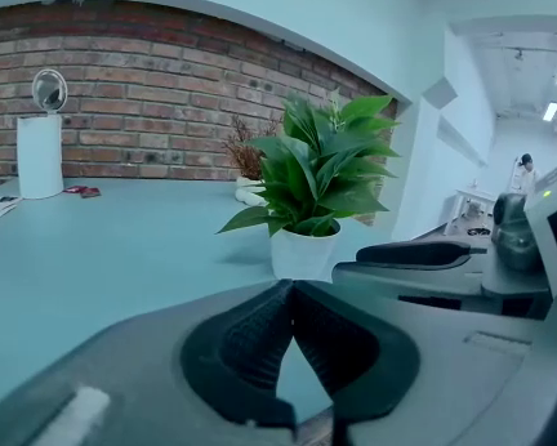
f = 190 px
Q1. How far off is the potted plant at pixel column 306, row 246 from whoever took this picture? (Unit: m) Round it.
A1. approx. 0.25 m

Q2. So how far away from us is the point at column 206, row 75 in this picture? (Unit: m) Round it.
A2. approx. 0.57 m

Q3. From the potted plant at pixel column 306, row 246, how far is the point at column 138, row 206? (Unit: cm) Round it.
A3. approx. 42 cm

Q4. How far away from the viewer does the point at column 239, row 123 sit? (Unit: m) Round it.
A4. approx. 0.71 m

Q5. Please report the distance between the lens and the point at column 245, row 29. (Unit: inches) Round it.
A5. approx. 21 in

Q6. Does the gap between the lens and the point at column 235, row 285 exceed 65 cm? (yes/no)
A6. no

